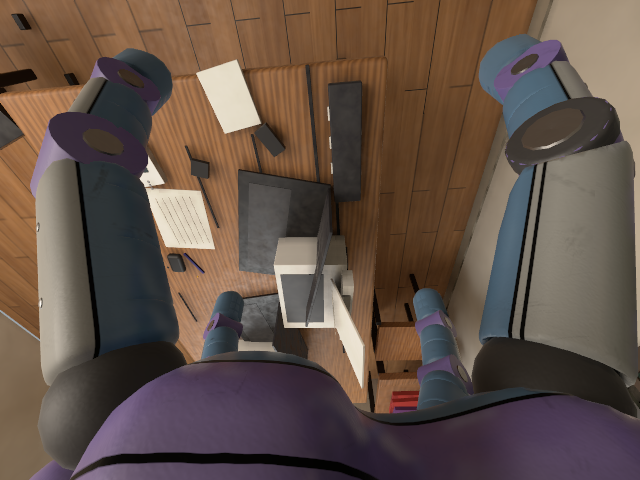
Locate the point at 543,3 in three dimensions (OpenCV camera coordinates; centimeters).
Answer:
(99.9, -105.7, 122.8)

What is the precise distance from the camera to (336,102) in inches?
32.45

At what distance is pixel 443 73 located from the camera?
1446 millimetres

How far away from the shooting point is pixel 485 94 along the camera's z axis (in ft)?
4.946

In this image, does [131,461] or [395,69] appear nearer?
[131,461]

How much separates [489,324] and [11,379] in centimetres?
451.6

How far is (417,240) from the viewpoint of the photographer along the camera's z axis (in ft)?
7.109

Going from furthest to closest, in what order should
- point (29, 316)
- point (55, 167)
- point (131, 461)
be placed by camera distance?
1. point (29, 316)
2. point (55, 167)
3. point (131, 461)

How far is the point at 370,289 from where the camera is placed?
142.0 centimetres

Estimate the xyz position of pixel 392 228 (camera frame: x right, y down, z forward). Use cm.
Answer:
(55.2, -8.8, 209.3)

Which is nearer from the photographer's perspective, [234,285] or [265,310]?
[234,285]

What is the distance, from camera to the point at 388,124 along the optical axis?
1.611 m

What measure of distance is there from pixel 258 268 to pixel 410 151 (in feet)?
3.847

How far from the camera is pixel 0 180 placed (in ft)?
6.091

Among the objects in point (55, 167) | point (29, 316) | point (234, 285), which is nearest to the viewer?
point (55, 167)

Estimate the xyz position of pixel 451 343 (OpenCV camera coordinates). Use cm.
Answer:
(8.1, 6.4, 16.9)

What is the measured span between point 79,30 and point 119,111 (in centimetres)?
194.6

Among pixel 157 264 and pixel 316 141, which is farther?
pixel 316 141

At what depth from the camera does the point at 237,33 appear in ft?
4.409

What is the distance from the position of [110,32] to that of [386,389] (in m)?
2.945

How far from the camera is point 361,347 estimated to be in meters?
0.856

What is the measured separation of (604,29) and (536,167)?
1.522m

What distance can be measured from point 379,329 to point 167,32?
2.197m
